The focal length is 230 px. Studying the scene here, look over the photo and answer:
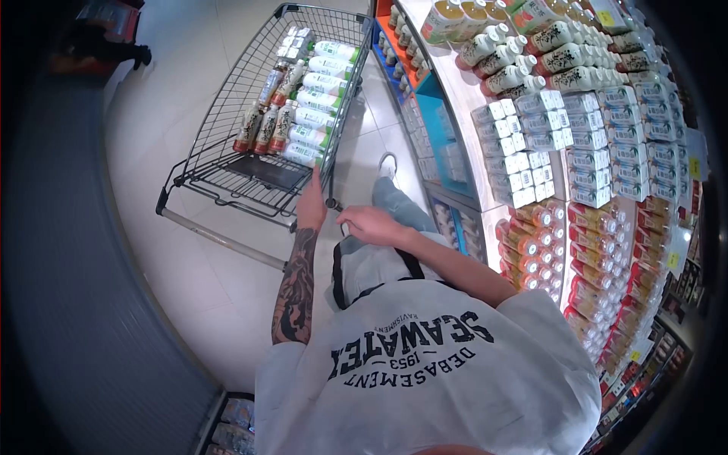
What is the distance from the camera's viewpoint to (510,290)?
38.3 centimetres

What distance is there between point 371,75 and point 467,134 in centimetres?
100.8

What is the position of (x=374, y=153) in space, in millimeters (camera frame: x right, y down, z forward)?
(88, -523, 1452)

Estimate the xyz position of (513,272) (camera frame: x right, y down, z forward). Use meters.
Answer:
(0.530, 0.134, 0.679)

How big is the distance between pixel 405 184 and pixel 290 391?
1.439 meters

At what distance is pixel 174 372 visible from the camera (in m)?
1.865

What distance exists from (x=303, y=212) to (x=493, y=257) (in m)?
0.670

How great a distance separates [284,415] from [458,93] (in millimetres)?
873

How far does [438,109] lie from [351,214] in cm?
74.8

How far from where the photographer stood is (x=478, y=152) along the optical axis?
2.136 feet

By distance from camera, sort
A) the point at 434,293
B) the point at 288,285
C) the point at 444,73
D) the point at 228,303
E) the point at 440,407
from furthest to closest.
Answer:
the point at 228,303
the point at 444,73
the point at 288,285
the point at 434,293
the point at 440,407

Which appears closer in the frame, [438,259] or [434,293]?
[434,293]

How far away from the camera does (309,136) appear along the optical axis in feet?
2.928

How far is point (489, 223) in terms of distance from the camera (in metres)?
0.721

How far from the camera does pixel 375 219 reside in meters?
0.503

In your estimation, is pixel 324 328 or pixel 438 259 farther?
pixel 438 259

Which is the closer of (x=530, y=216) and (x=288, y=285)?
(x=288, y=285)

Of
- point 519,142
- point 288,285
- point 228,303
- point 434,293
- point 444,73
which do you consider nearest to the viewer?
point 434,293

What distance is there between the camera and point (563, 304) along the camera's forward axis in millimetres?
637

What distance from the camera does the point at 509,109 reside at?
492 mm

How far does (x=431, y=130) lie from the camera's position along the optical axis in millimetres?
991

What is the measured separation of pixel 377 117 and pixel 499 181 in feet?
3.383

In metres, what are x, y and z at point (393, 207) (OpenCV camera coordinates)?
(0.118, -0.095, 0.838)
